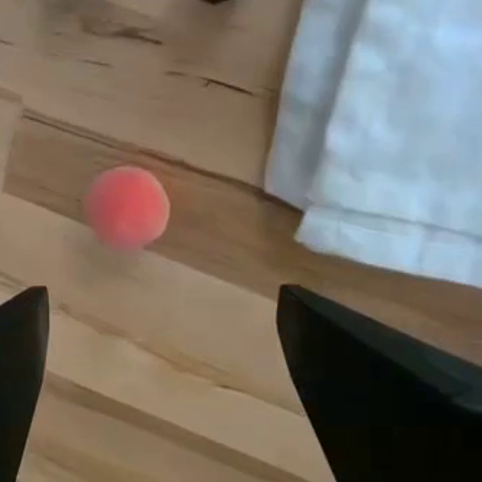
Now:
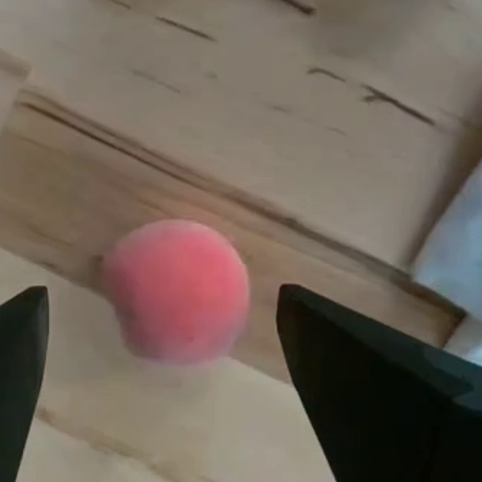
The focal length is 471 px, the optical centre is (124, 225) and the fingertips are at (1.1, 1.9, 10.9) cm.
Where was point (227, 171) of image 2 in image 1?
[136, 137]
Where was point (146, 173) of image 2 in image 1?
[94, 146]
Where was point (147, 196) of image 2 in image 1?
[98, 159]
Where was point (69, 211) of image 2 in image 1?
[59, 173]
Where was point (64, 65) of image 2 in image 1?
[38, 93]
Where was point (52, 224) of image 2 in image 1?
[51, 183]
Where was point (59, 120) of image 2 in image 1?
[44, 123]
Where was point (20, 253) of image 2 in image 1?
[36, 202]
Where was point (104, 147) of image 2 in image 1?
[70, 135]
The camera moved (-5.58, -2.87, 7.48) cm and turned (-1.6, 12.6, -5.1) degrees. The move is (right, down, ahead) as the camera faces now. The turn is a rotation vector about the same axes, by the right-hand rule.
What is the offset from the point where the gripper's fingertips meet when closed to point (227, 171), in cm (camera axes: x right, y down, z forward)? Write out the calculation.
In image 1: (136, 137)
Lens distortion: small
Without the rotation = (136, 137) rotated by (1.6, -12.6, 5.1) degrees = (40, 118)
Disparity in x = 40 − 227 = -187 px
Pixels from centre = 40 − 124 = -84 px
Depth = (focal length × move right − pixels from centre × move ahead) ÷ disparity = (471 × (-5.58) − (-84) × 7.48) ÷ (-187) = (-2628.18 − (-628.32)) ÷ (-187) = -1999.86 ÷ (-187) = 10.7 cm
Right of the camera = (x − centre x) × depth ÷ focal length = (227 − 124) × 10.7 ÷ 471 = 2.3 cm
Down from the camera = (y − centre y) × depth ÷ focal length = (171 − 225) × 10.7 ÷ 471 = -1.2 cm
Offset = (right, down, depth) − fingertips = (2.3, -1.2, 10.7) − (1.1, 1.9, 10.9) = (1.2, -3.1, -0.2) cm
If I closed now, would that point be between the fingertips? no
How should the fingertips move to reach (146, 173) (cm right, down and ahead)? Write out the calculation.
In image 1: (94, 146)
Lens distortion: small
Without the rotation = (94, 146) rotated by (1.6, -12.6, 5.1) degrees = (-5, 122)
Disparity in x = -5 − 146 = -151 px
Pixels from centre = -5 − 124 = -129 px
Depth = (focal length × move right − pixels from centre × move ahead) ÷ disparity = (471 × (-5.58) − (-129) × 7.48) ÷ (-151) = (-2628.18 − (-964.92)) ÷ (-151) = -1663.26 ÷ (-151) = 11.0 cm
Right of the camera = (x − centre x) × depth ÷ focal length = (146 − 124) × 11.0 ÷ 471 = 0.5 cm
Down from the camera = (y − centre y) × depth ÷ focal length = (173 − 225) × 11.0 ÷ 471 = -1.2 cm
Offset = (right, down, depth) − fingertips = (0.5, -1.2, 11.0) − (1.1, 1.9, 10.9) = (-0.6, -3.1, 0.1) cm
If I closed now, would that point be between the fingertips? no
